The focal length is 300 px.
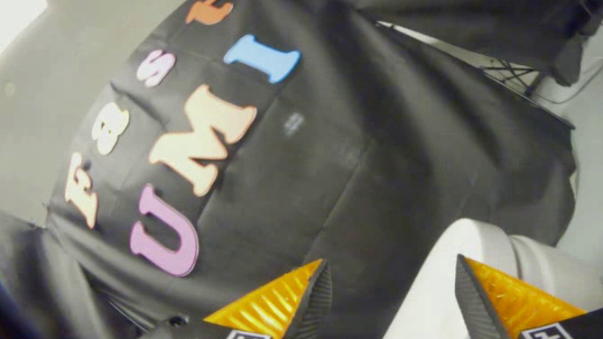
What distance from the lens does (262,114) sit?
86.0 cm

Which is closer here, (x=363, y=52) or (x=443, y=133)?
(x=443, y=133)

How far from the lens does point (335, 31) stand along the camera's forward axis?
0.893 m

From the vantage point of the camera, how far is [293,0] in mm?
971

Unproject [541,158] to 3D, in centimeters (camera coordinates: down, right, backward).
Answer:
(-2.5, 66.6, -63.4)

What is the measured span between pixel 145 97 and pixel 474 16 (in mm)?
1234

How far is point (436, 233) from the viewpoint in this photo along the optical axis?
0.687m

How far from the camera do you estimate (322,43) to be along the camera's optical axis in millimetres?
872

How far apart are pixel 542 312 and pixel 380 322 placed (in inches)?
28.96

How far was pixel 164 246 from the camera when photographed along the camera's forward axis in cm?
87.6

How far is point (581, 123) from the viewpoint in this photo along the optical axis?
2.004ft

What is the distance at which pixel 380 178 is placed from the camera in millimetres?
745

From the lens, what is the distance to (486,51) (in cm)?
82.4

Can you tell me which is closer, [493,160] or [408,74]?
[493,160]

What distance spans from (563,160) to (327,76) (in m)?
0.774

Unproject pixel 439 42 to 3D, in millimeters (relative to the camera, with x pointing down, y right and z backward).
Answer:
(-531, 469, -888)

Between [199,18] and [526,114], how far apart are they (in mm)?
1310

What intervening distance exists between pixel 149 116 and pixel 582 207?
1.388m

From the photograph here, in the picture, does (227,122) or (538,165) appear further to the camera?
(227,122)

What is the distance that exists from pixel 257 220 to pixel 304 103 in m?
0.398

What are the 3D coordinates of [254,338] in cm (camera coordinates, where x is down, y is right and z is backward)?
(5.8, -1.9, -7.6)
